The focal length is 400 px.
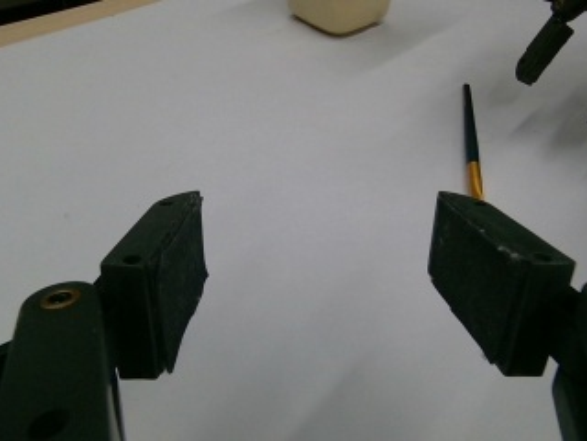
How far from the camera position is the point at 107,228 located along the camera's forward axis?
0.688ft

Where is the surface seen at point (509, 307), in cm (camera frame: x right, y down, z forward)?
(4.1, 1.7, 7.6)

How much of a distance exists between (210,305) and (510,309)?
134 millimetres

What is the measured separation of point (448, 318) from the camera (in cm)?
18.1

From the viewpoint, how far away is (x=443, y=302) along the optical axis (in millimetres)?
187

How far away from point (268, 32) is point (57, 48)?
18.8 centimetres

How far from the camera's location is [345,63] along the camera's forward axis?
0.344 meters

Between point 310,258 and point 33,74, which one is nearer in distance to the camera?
point 310,258

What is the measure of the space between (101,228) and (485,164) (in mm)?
234

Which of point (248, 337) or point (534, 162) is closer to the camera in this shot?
point (248, 337)

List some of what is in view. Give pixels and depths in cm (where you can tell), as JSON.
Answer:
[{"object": "brush", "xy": [470, 146], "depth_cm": 25.8}, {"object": "cup", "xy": [338, 10]}]

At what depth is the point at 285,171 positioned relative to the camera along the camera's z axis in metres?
0.245

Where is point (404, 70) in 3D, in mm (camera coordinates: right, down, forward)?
(95, -128, 339)

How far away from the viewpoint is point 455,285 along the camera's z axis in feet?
0.312

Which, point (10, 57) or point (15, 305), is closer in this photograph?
point (15, 305)

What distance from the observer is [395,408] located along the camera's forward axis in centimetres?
15.4

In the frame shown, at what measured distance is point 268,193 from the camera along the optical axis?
0.761ft

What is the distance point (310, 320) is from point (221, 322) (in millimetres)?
40
